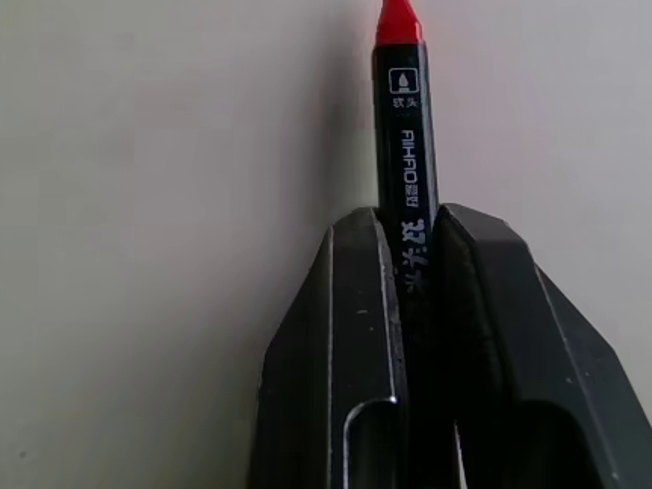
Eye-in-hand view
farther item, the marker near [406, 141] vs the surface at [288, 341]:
the marker near [406, 141]
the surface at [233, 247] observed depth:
11 cm
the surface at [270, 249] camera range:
11 cm
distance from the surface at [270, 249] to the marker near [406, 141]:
3 cm
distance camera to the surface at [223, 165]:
11 cm
